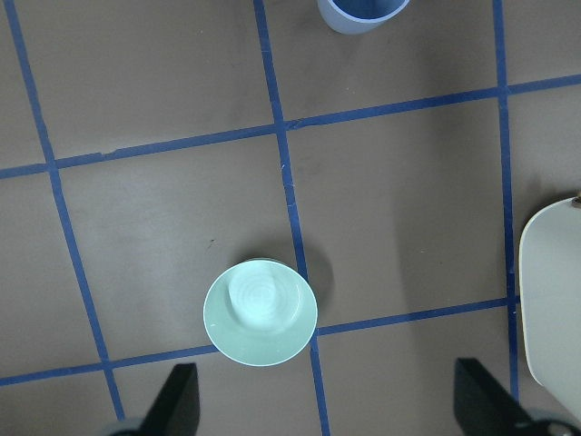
[INFO] extra camera distance pixel (114, 349) compared to pixel (168, 417): 38.3 cm.
[INFO] pixel (183, 247) camera depth: 47.1 cm.
[INFO] nearest pick (pixel (348, 26), pixel (423, 64)): Pixel (348, 26).
[INFO] est. distance pixel (168, 417) to pixel (423, 64): 42.0 cm.
[INFO] Distance (pixel (292, 419), pixel (348, 26)): 44.6 cm.
[INFO] Distance (pixel (114, 349), pixel (518, 221)): 48.7 cm.
[INFO] sensor-to-pixel (518, 221) distance: 47.5 cm.
